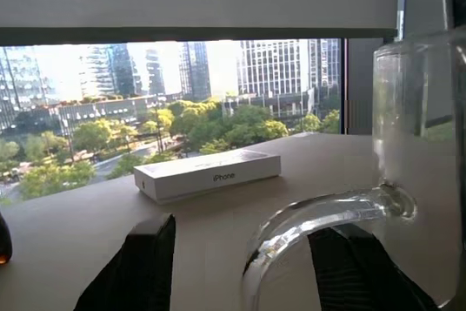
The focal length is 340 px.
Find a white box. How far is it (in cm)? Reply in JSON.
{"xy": [169, 180], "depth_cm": 38.3}
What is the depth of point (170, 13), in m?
0.604
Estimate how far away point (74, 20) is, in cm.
53.6
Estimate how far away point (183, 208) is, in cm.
37.1
